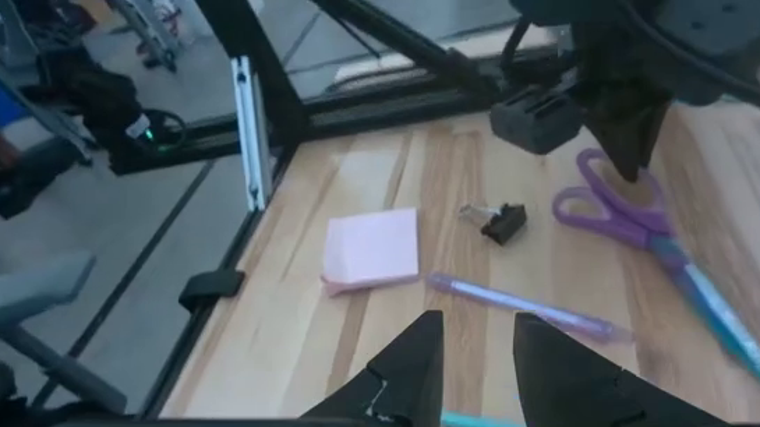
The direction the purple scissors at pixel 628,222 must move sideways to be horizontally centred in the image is left.
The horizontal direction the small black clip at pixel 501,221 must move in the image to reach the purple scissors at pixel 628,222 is right.
